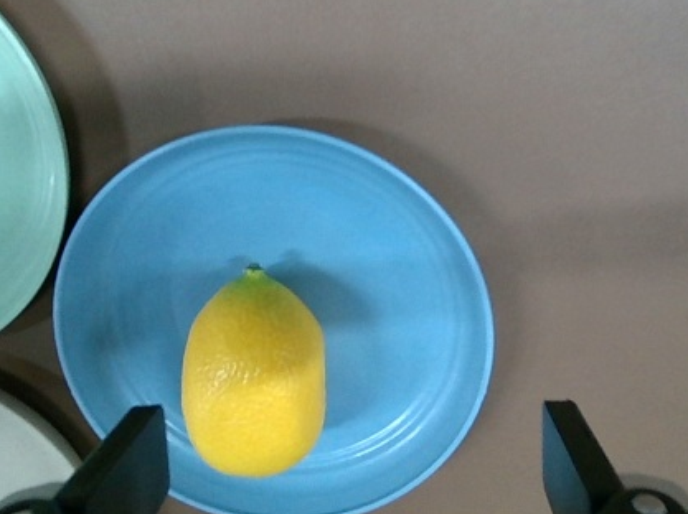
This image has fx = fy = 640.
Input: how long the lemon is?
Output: 8.8 cm
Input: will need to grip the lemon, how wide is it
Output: 5.9 cm
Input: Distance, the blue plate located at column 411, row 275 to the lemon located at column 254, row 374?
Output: 8.0 cm
